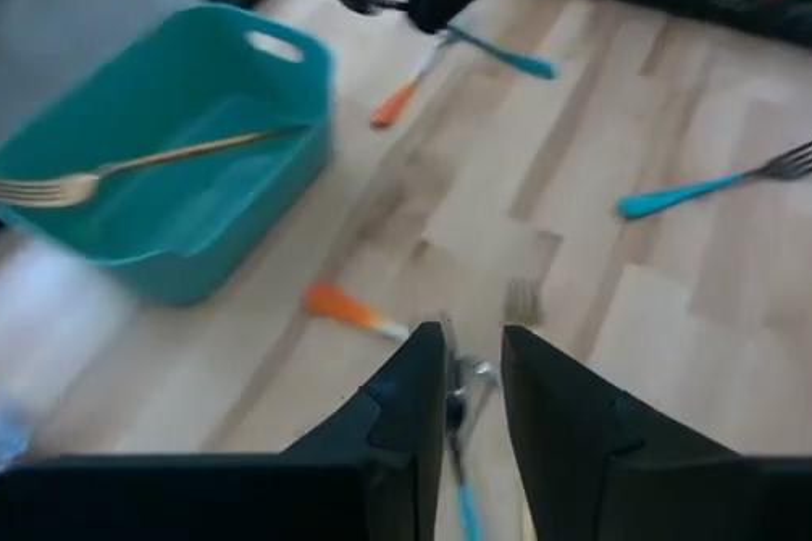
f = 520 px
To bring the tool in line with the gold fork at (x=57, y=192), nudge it left.
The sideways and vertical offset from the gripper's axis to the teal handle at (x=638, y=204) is 0.139 m to the right and 0.036 m down.
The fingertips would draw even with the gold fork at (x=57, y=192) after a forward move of 0.216 m.
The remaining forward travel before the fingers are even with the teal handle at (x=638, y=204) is 0.262 m.
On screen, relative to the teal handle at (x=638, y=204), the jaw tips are lower.
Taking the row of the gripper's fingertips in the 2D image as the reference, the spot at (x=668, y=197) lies above it.
